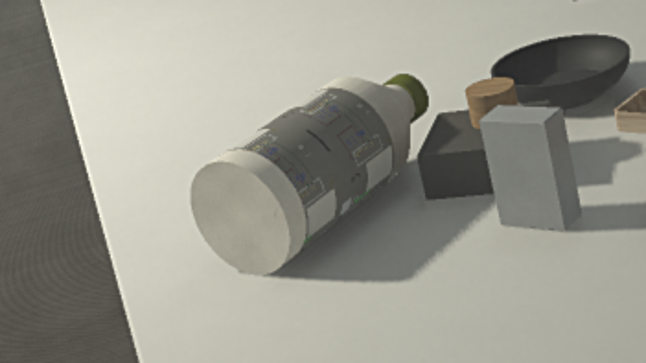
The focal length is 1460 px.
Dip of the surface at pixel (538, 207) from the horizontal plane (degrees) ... 90
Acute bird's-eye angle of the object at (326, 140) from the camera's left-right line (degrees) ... 53
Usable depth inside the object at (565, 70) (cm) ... 1.9
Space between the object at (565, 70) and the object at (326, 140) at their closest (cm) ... 5.1
